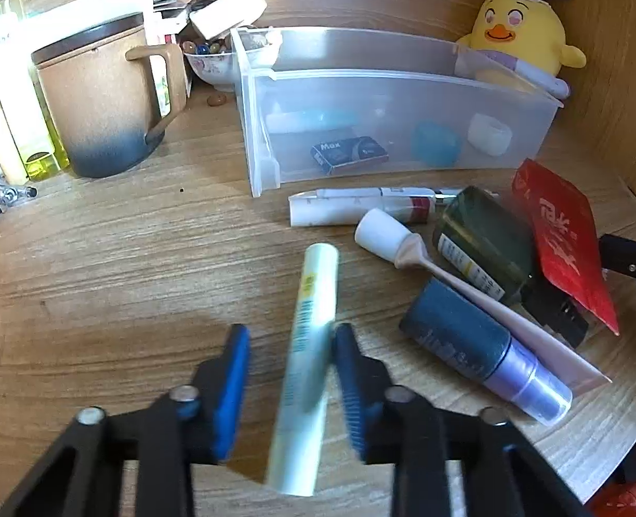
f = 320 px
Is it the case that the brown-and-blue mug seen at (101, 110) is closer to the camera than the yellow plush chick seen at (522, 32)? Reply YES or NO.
YES
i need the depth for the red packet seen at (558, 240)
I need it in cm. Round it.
12 centimetres
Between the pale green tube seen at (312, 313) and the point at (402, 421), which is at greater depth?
The pale green tube seen at (312, 313)
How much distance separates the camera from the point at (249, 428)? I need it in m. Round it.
0.11 metres
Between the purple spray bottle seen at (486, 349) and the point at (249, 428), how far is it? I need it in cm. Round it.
9 centimetres
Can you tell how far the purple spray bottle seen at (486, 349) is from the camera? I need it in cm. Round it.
11 centimetres
